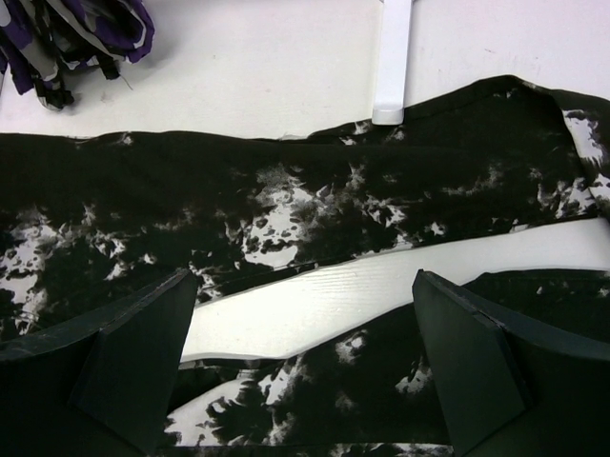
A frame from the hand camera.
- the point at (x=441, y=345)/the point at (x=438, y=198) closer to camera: the point at (x=441, y=345)
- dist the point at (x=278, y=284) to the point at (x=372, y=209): 4.5 inches
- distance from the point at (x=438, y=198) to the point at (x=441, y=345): 10.1 inches
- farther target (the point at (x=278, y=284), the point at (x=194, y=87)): the point at (x=194, y=87)
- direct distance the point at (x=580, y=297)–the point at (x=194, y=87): 17.3 inches
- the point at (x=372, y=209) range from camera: 14.2 inches
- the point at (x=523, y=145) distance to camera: 13.9 inches
